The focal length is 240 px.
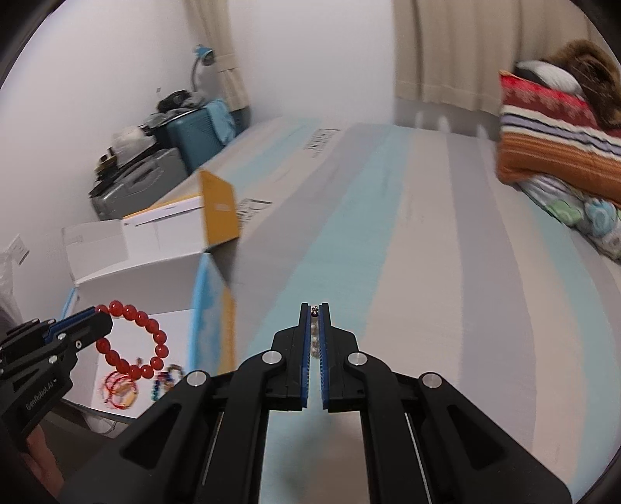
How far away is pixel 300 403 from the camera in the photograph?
65 mm

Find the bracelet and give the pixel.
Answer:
[134,339]

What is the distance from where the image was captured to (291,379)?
7.2 cm

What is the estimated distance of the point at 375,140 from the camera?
0.872 m

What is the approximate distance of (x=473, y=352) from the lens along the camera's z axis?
0.887ft

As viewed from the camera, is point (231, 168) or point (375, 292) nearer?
point (375, 292)

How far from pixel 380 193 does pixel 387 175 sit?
11.2 centimetres

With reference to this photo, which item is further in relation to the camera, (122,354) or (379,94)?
(379,94)

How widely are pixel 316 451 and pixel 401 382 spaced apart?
0.779 feet

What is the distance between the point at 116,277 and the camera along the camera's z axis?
0.301 meters

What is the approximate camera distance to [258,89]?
1074 millimetres

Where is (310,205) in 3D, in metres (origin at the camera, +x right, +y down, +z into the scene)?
(-0.017, -0.119, 0.597)

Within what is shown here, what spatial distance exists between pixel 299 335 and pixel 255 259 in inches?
15.27

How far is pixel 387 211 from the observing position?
54.8cm

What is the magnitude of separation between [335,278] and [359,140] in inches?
27.64

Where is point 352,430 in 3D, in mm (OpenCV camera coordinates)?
(42, 213, 227)

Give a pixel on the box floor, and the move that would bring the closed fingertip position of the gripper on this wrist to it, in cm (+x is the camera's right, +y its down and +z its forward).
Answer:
[175,330], offset (-24.9, 9.9, 22.0)

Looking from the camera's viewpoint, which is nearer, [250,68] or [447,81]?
[447,81]

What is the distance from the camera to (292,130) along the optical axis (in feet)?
3.385
